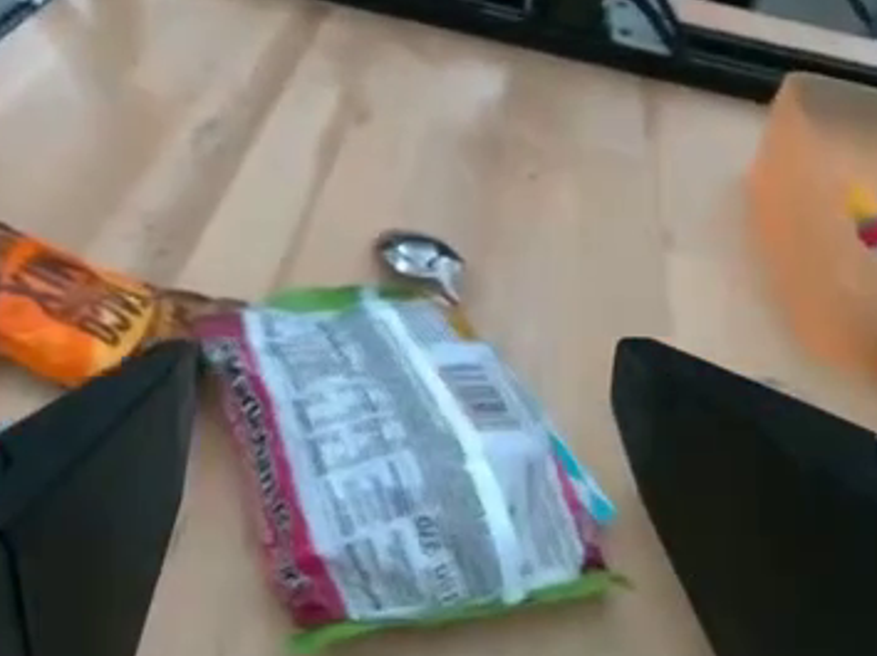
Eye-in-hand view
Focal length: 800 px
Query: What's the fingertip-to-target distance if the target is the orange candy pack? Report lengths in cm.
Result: 24cm.
